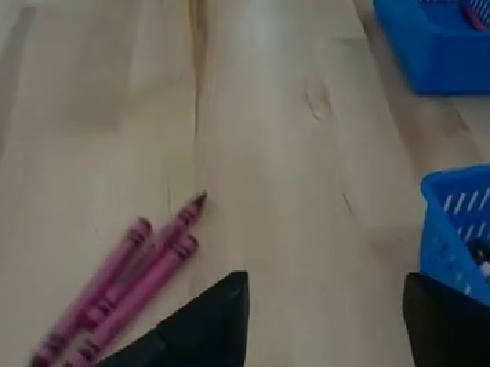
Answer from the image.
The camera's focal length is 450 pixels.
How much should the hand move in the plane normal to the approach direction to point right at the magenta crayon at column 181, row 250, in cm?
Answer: The alignment correction needed for the magenta crayon at column 181, row 250 in the gripper's own frame is 6.5 cm to the left and 3.6 cm down.
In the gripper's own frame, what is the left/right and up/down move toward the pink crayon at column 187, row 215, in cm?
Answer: In the gripper's own frame, pointing the fingers straight at the pink crayon at column 187, row 215 calls for a shift of 6.5 cm to the left and 2.5 cm down.
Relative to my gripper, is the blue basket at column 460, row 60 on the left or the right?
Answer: Should be right.
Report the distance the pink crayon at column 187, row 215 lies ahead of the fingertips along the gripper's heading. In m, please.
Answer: 0.126 m along the approach axis.
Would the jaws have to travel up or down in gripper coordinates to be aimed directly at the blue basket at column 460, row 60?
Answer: In the gripper's frame, pointing straight at the blue basket at column 460, row 60 requires the gripper to move up.
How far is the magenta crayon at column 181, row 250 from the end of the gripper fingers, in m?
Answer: Distance is 0.131 m.
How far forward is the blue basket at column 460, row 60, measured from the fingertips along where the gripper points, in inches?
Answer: About 8.6 in.
